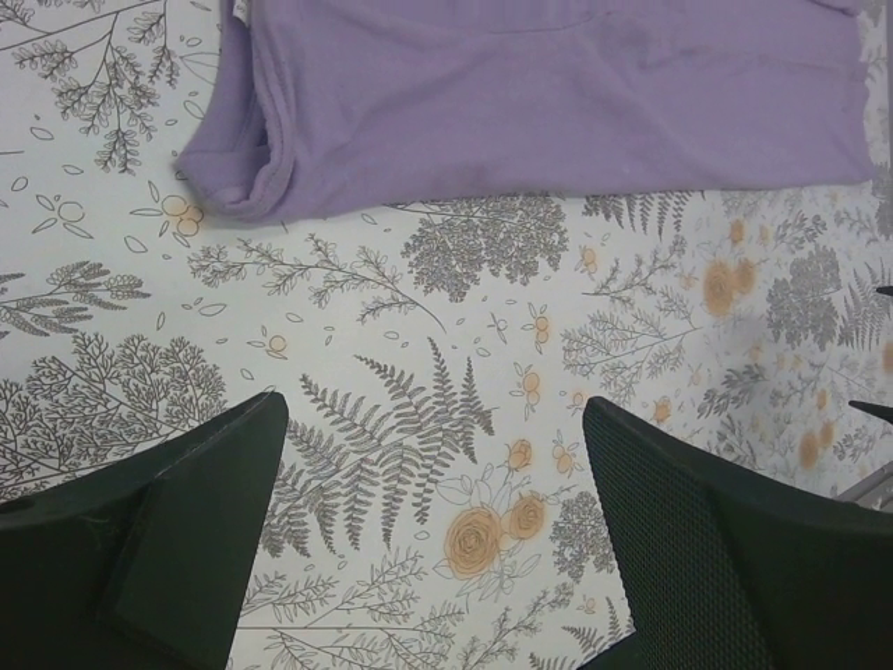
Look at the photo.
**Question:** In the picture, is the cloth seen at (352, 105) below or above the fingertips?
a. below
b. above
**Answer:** b

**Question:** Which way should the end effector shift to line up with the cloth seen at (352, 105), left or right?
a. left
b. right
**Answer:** a

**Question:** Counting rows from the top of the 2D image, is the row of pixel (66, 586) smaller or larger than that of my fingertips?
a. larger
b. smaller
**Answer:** a

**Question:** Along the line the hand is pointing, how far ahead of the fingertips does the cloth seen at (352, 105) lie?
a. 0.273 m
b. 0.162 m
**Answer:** b

